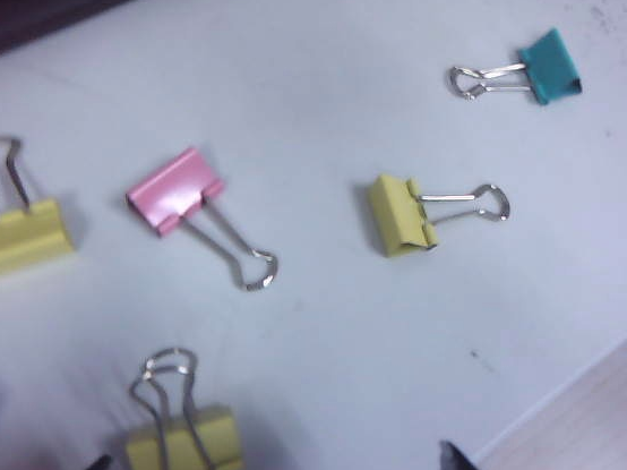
TCP aim correction toward the blue clip located at (547, 63) ... 4 inches to the right / 2 inches up.
the yellow clip located at (10, 240) horizontal offset from tool tip ... 3 inches to the left.
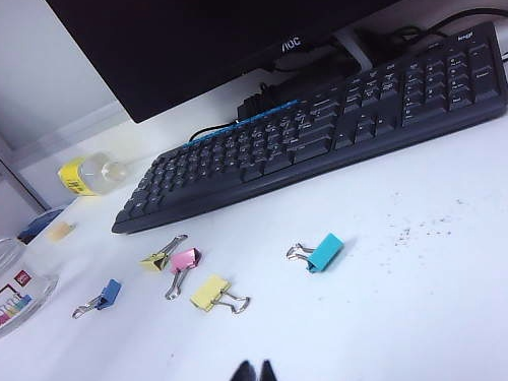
the pink clip located at (187, 259) horizontal offset from tool tip ... 4 inches to the left.
